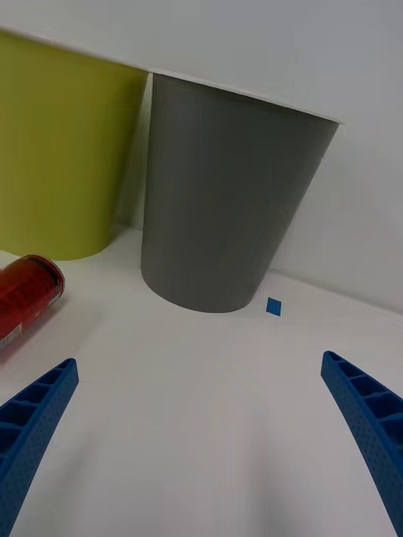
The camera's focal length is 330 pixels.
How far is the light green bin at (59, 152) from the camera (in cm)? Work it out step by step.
Physical size ≈ 22.6 cm
Edge pixels: (74, 52), (74, 259)
Size in pixels = 259 - 52 = 207 px
Distance from the camera = focal length × physical size / size in pixels = 330 × 22.6 / 207 = 36.0 cm
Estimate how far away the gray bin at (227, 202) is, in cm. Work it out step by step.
Physical size ≈ 22.6 cm
Edge pixels: (185, 307), (247, 95)
Size in pixels = √((247 - 185)² + (307 - 95)²) = 221 px
Distance from the camera = focal length × physical size / size in pixels = 330 × 22.6 / 221 = 33.7 cm
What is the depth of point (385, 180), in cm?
43.3
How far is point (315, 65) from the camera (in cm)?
39.1
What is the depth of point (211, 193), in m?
0.308
